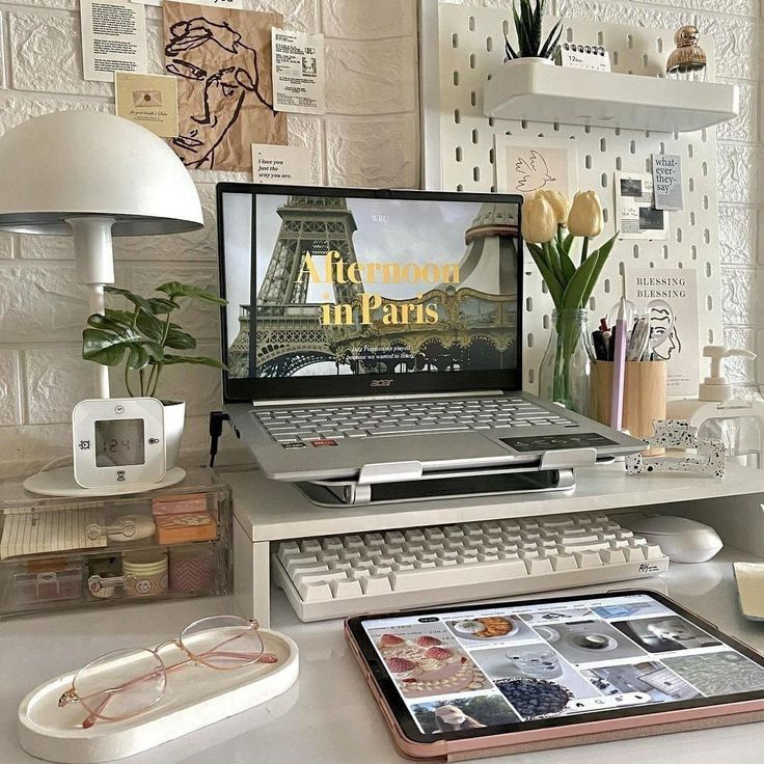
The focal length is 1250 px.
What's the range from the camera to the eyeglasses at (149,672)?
~83.7 cm
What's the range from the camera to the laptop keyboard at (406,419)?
~105.9 cm
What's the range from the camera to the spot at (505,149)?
~125.9 cm
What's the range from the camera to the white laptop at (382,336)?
~114.1 cm
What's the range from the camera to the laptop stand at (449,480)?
~99.4 cm
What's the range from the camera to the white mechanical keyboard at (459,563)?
~96.1 cm
